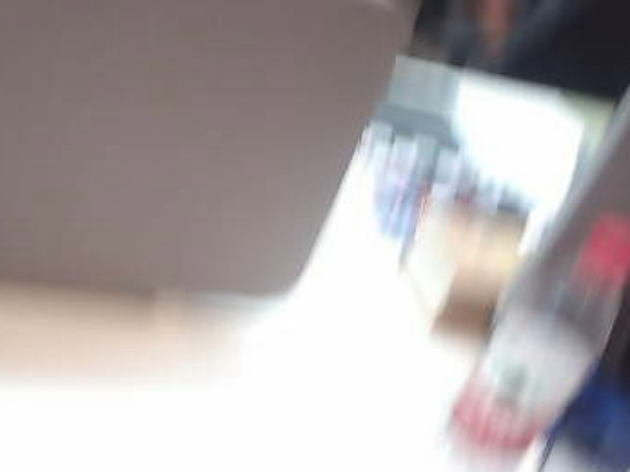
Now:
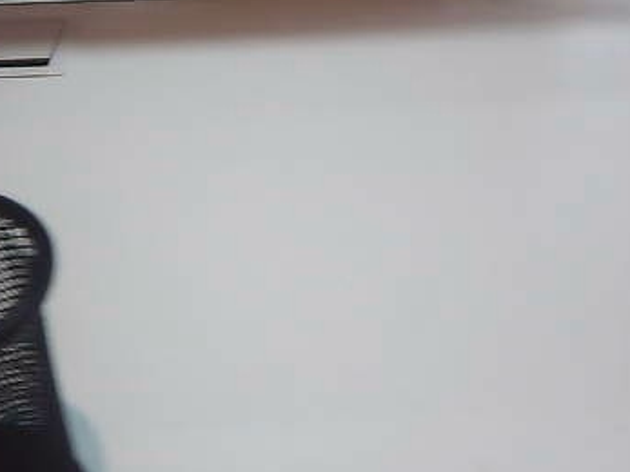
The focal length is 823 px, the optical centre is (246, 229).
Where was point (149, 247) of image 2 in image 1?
out of view
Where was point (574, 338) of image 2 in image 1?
out of view
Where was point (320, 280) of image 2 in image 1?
out of view
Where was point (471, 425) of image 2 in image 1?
out of view
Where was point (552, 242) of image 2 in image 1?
out of view
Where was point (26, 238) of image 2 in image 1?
out of view
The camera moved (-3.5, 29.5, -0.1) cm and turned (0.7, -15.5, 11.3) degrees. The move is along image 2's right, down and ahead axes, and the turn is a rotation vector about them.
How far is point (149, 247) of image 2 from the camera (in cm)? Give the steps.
In image 1: out of view, so can't triangulate
Estimated depth ≈ 38.2 cm
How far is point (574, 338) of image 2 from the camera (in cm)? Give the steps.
In image 1: out of view, so can't triangulate
Estimated depth ≈ 32.1 cm
